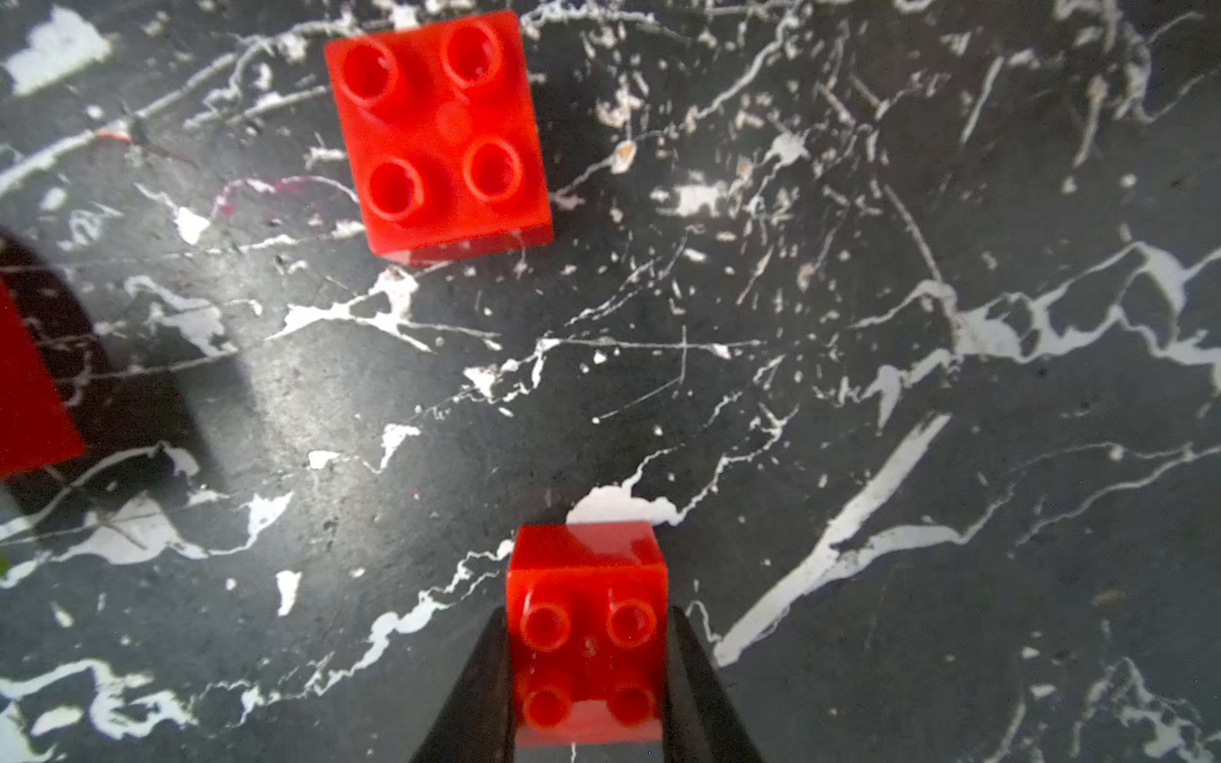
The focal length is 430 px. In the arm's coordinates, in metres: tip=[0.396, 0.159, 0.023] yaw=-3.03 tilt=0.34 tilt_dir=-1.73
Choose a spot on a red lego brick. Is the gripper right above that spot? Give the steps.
Red lego brick: at (430, 88)
Where the gripper would land: (595, 631)
Offset right in the image ≈ -0.029 m
Offset up in the image ≈ 0.099 m
Image right, in the arm's axes = (cos(yaw), sin(yaw)) = (cos(-3.03), sin(-3.03)) = (-0.994, -0.111)
Image up, in the arm's axes = (-sin(yaw), cos(yaw)) = (0.111, -0.994)
Move = offset right * image right + offset up * image up = -0.029 * (-0.994, -0.111) + 0.099 * (0.111, -0.994) = (0.040, -0.095) m
Target = tip + move = (0.396, 0.159) + (0.040, -0.095) = (0.436, 0.064) m
Distance to move = sqrt(0.040^2 + (-0.095)^2) = 0.103 m
Lined up (within 0.02 m)? 0.103 >= 0.02, so no
